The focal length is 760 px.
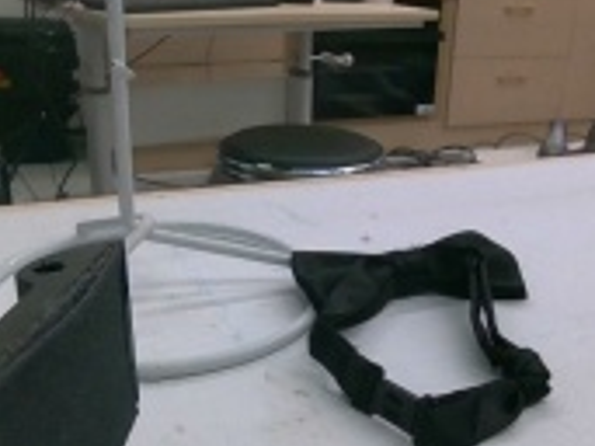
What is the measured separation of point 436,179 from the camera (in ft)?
1.562

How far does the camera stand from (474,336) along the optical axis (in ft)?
0.922

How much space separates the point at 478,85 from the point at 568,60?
1.548 ft

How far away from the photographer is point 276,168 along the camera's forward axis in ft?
4.367

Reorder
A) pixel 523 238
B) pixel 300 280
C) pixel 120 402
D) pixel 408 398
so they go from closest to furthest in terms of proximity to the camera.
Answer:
pixel 120 402
pixel 408 398
pixel 300 280
pixel 523 238

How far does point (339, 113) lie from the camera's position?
117.97 inches

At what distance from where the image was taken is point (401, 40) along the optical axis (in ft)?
9.796

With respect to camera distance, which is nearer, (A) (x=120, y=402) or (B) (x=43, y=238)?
(A) (x=120, y=402)

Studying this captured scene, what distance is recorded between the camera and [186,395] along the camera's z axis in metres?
0.241

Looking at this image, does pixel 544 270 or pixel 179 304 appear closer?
pixel 179 304

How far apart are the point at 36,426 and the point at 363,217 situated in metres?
0.336

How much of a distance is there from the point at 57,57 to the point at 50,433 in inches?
106.32

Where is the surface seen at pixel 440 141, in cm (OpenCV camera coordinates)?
(59.1, -33.5, 309.4)

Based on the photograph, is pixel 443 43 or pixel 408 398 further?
pixel 443 43

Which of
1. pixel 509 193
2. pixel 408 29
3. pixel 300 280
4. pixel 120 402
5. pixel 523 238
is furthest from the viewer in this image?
pixel 408 29

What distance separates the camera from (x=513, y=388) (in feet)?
0.753

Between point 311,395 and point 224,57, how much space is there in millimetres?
2428

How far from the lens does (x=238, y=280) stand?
0.324m

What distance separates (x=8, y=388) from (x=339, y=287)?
0.734ft

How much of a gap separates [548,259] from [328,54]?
255.8 cm

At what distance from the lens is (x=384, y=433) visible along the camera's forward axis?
0.733 feet

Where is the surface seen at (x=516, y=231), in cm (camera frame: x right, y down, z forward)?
(11.5, 0.5, 39.0)

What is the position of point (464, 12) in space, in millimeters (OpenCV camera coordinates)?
(651, -813, 2919)
